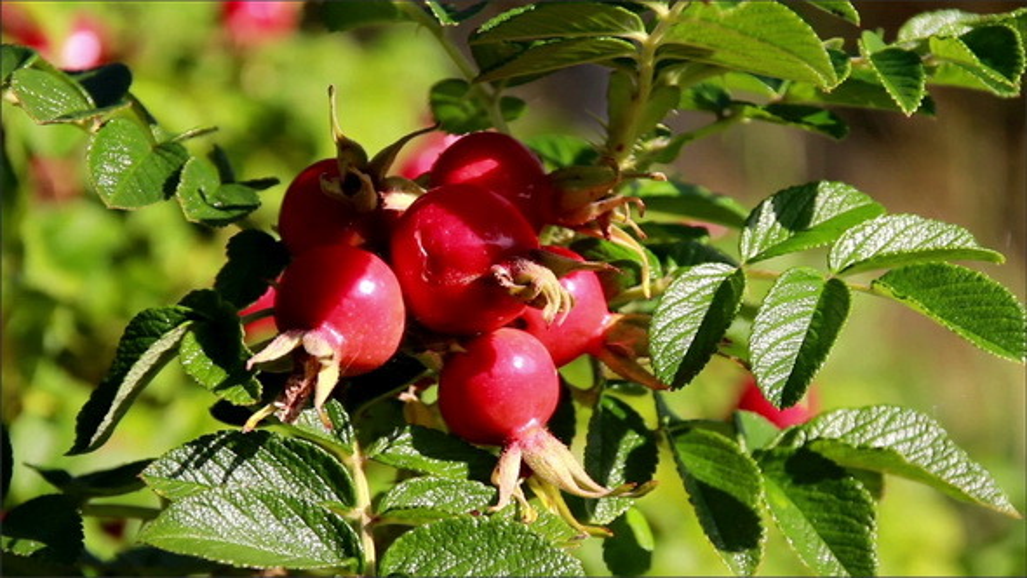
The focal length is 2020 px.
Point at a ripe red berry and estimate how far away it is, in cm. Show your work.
Location: (333, 322)
Opposite edges: (251, 427), (371, 253)
Apparent size = √((371 - 251)² + (427 - 253)²) = 211 px
Physical size ≈ 3.3 cm
Distance from the camera = focal length · physical size / apparent size = 2020 · 3.3 / 211 = 31.6 cm
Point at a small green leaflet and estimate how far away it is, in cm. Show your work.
Location: (255, 530)
Opposite edges: (143, 526), (359, 540)
Apparent size = √((359 - 143)² + (540 - 526)²) = 216 px
Physical size ≈ 3.2 cm
Distance from the camera = focal length · physical size / apparent size = 2020 · 3.2 / 216 = 29.9 cm
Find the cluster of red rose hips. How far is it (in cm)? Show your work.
Location: (448, 293)
Opposite edges: (284, 202), (657, 383)
Apparent size = √((657 - 284)² + (383 - 202)²) = 415 px
Physical size ≈ 6.5 cm
Distance from the camera = focal length · physical size / apparent size = 2020 · 6.5 / 415 = 31.6 cm
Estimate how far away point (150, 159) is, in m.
0.34
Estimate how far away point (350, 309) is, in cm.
30.7
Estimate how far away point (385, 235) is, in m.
0.33
